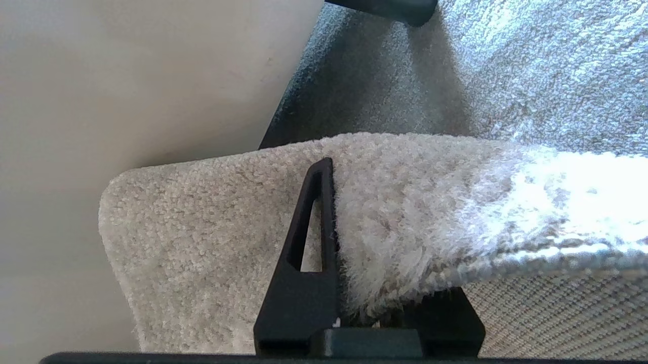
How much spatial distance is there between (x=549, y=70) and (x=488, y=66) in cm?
5.6

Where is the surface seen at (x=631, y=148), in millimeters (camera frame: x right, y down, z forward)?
(248, -27, 266)

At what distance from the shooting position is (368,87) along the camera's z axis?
0.434m

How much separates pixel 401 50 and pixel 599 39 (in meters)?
0.196

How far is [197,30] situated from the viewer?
0.620 feet

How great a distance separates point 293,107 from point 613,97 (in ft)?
1.286

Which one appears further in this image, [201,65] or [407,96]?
[407,96]

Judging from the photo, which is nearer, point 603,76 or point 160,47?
point 160,47

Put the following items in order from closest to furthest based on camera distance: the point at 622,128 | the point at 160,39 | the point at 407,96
the point at 160,39, the point at 622,128, the point at 407,96

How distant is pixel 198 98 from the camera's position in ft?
0.724

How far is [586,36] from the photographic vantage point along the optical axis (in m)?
0.288

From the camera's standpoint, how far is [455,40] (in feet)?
1.192

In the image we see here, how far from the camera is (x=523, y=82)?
0.318 meters

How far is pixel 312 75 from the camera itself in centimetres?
50.4

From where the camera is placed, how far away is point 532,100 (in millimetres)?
312

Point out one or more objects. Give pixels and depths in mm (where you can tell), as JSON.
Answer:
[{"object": "floor", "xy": [127, 76], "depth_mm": 185}, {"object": "dark furniture leg", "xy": [390, 6]}]

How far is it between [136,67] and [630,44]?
14.72 inches

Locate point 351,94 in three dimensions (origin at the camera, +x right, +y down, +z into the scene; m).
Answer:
(0.030, -0.121, 0.452)
